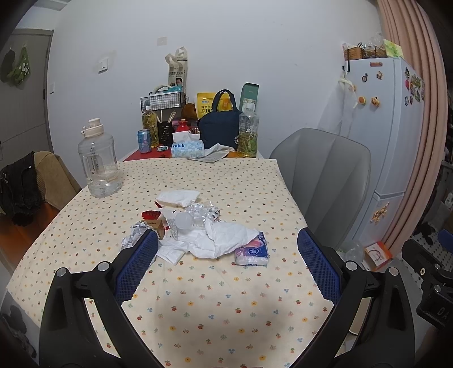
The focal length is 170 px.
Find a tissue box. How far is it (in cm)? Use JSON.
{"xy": [187, 148], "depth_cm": 68.8}
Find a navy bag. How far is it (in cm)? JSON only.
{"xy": [219, 127], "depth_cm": 77.0}
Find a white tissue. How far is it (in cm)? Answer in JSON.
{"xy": [181, 197], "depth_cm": 40.8}
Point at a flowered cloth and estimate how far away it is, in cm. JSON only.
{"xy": [197, 312], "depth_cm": 18.6}
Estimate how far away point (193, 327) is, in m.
0.164
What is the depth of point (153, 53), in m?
0.846
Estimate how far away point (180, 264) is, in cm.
26.2
